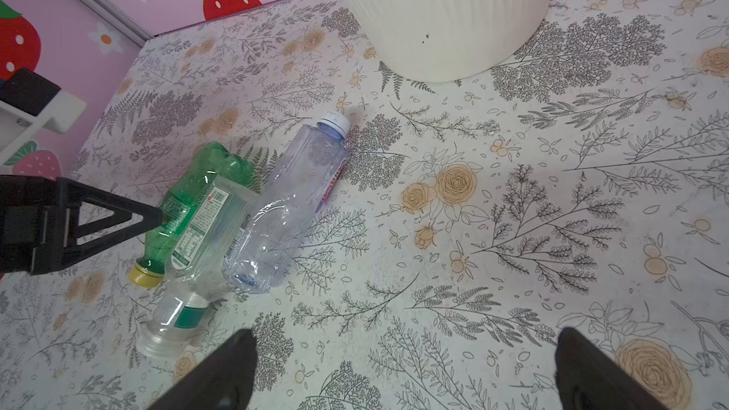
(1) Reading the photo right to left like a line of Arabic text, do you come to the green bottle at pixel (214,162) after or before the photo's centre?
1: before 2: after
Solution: 2
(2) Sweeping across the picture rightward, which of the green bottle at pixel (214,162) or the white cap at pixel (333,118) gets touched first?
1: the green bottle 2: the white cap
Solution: 1
